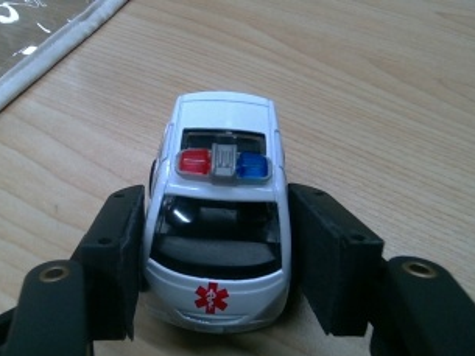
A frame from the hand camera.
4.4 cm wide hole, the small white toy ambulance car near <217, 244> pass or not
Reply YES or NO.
YES
